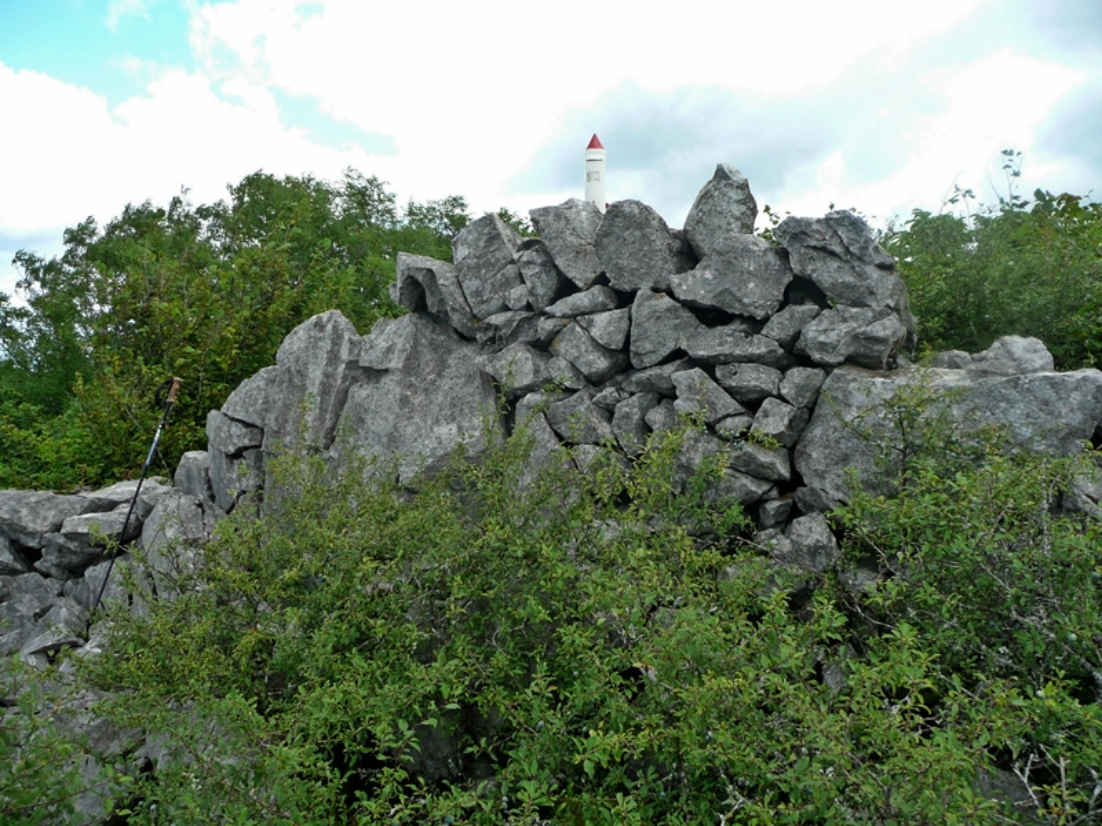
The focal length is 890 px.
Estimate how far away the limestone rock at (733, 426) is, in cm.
435.0
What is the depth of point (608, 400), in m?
4.34
